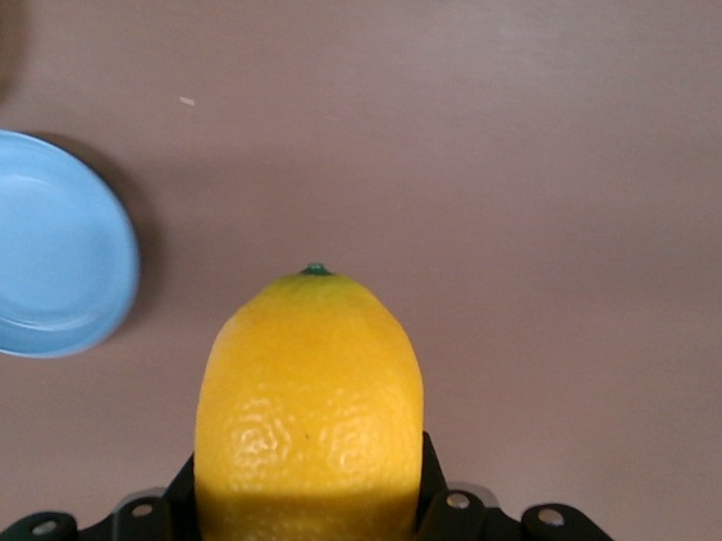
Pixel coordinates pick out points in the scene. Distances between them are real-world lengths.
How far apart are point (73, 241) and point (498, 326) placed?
1.281 ft

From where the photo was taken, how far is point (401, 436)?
0.381ft

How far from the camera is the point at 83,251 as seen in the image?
421 millimetres

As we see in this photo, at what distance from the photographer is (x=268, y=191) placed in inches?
16.59

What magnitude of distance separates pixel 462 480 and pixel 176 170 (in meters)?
0.427

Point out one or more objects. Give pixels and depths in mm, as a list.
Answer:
- lemon (309, 426): 106 mm

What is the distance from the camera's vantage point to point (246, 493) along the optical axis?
0.106 m

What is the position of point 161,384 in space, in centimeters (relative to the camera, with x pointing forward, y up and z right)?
(48.0, -11.2, -19.6)

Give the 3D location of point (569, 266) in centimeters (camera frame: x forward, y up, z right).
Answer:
(45.6, 0.3, 19.0)

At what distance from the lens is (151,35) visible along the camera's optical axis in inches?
14.82

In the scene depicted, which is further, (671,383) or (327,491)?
(671,383)

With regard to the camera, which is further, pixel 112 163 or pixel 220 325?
pixel 220 325

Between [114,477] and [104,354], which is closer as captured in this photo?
[104,354]

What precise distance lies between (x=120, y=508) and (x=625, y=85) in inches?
17.68

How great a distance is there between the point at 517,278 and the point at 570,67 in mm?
181

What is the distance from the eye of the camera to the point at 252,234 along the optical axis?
1.422ft

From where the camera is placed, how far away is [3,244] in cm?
41.7

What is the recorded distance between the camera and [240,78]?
15.35 inches
